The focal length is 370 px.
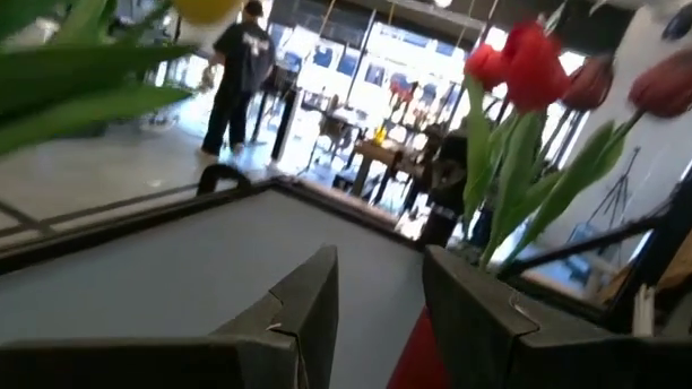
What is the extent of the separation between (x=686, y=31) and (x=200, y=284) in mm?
5330

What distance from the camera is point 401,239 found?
2.481ft

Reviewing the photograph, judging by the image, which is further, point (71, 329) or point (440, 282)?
point (71, 329)

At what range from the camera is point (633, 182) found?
4144 millimetres

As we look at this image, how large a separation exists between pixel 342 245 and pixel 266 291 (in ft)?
0.725

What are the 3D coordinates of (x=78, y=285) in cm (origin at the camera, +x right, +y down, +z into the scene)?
(-25.5, 8.7, 34.6)

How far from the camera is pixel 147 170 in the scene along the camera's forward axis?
112.75 inches

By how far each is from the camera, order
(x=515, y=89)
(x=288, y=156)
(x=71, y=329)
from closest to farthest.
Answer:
(x=515, y=89) < (x=71, y=329) < (x=288, y=156)

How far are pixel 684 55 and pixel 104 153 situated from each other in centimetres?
339.1

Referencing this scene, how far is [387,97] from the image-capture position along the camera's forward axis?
14.343 ft

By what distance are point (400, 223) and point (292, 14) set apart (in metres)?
4.728

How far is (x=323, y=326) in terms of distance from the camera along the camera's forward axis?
7.9cm

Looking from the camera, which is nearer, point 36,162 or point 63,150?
point 36,162

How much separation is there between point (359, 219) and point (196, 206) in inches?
13.15

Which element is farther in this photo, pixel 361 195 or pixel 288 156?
pixel 288 156

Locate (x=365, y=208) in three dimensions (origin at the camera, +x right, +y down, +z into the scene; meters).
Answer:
(0.046, 0.033, 0.857)

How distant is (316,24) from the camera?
4.736m

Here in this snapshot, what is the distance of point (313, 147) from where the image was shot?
4.426 metres

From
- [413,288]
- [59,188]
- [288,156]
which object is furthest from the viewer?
[288,156]

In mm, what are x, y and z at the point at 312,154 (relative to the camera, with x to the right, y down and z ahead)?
(-399, -481, 4421)

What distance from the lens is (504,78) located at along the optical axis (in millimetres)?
198

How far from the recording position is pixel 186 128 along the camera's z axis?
14.373 ft

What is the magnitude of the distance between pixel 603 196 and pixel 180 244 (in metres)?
5.011
